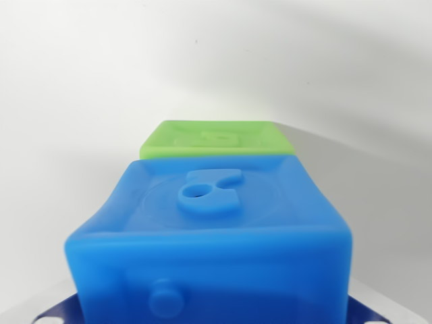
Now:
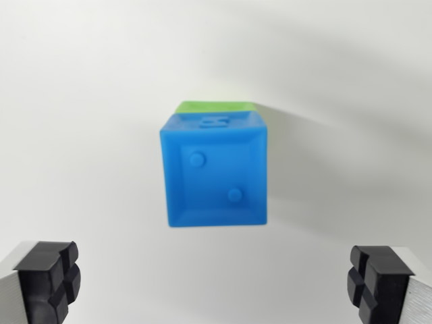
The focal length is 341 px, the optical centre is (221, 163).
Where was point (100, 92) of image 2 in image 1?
[29, 108]
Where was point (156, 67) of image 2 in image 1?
[119, 67]
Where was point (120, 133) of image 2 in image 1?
[64, 171]
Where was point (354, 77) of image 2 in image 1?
out of view
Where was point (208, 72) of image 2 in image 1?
[204, 74]
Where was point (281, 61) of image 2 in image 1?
[324, 56]
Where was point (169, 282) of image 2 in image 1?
out of view
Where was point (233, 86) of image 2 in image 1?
[244, 96]
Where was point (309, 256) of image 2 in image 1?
out of view
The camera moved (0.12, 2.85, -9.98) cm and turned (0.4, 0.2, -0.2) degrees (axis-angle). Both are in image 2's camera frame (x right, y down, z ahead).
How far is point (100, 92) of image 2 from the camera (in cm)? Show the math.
Same point in image 1: (29, 108)
Lens distortion: small
Without the rotation = (29, 108) rotated by (-0.4, -0.2, 0.2) degrees = (28, 110)
Shift in x = 28 - 100 = -72 px
Pixels from centre = 28 - 221 = -193 px
Depth = (focal length × move right - pixels from centre × move ahead) / shift = (341 × 0.12 - (-193) × (-9.98)) / (-72) = (40.92 - 1926.14) / (-72) = -1885.22 / (-72) = 26.2 cm
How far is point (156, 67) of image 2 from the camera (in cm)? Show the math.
Same point in image 1: (119, 67)
Lens distortion: small
Without the rotation = (119, 67) rotated by (-0.4, -0.2, 0.2) degrees = (118, 69)
Shift in x = 118 - 156 = -38 px
Pixels from centre = 118 - 221 = -103 px
Depth = (focal length × move right - pixels from centre × move ahead) / shift = (341 × 0.12 - (-103) × (-9.98)) / (-38) = (40.92 - 1027.94) / (-38) = -987.02 / (-38) = 26.0 cm
